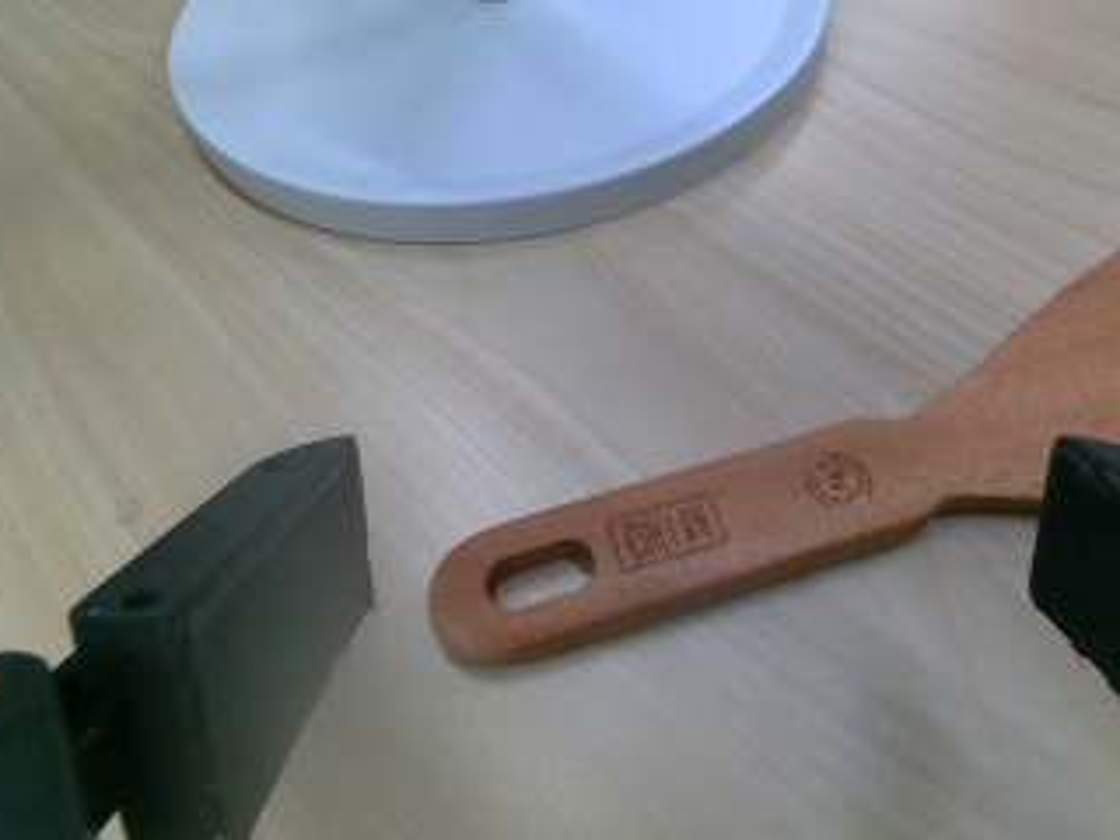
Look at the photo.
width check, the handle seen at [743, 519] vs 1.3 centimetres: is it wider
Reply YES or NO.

YES

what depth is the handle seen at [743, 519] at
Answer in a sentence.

Measured from the camera, the handle seen at [743, 519] is 14 centimetres away.

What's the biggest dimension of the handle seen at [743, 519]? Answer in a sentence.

The estimated length of the handle seen at [743, 519] is 10 centimetres.

